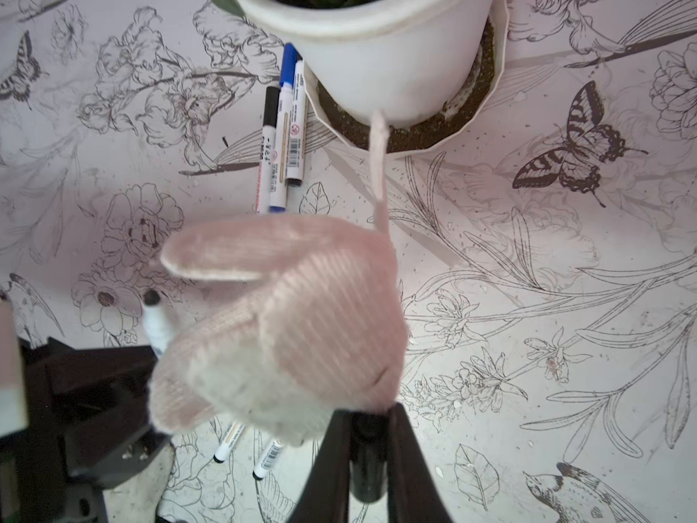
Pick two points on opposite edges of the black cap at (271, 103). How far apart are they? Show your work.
True size ≈ 3.4 cm
Edges: (269, 125), (273, 86)
Apparent size = √((273 - 269)² + (125 - 86)²) = 39 px
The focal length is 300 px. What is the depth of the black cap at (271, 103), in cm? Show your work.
Distance from the camera = focal length × true size / apparent size = 300 × 3.4 / 39 = 26.2 cm
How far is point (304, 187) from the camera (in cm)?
27.4
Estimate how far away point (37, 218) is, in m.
0.348
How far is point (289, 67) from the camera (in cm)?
26.7
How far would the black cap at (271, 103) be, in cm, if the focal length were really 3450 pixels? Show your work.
Distance from the camera = focal length × true size / apparent size = 3450 × 3.4 / 39 = 300.8 cm
